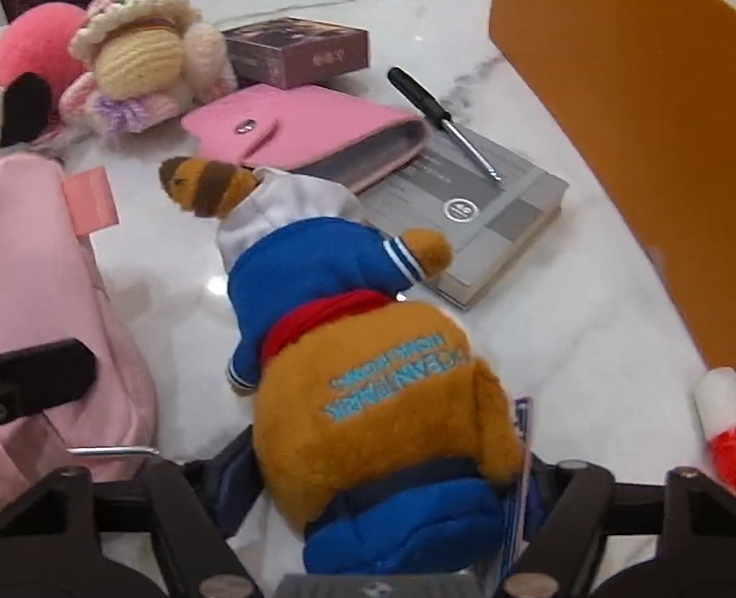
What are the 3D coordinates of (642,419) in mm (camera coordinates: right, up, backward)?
(99, -43, -166)

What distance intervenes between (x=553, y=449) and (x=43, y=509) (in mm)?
150

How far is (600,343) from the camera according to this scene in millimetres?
185

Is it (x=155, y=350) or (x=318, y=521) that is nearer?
(x=318, y=521)

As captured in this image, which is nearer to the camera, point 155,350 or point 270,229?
point 270,229

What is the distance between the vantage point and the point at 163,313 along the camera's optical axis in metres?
0.196

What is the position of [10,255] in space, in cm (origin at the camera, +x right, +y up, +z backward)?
(-11.4, 1.5, -13.7)

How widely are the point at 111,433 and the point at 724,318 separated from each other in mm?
218

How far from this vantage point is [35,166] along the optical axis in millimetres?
145

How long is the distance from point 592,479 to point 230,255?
0.375 ft

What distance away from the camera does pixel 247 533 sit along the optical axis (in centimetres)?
14.6

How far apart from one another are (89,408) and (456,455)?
10.5 centimetres

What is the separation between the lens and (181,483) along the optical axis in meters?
0.086

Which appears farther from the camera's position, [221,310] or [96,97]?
[96,97]

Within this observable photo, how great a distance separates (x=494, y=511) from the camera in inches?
3.87

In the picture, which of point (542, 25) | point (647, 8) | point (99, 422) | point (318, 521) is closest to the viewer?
point (318, 521)

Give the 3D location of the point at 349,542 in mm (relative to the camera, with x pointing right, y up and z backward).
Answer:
(-4, -50, -98)

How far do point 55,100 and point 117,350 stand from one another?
0.707ft

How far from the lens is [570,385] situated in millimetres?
175

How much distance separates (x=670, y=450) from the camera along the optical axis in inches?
6.22

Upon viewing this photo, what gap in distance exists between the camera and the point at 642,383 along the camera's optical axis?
0.574 feet

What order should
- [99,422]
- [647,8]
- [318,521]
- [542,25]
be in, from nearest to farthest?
1. [318,521]
2. [99,422]
3. [647,8]
4. [542,25]

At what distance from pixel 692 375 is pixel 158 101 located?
0.277 metres
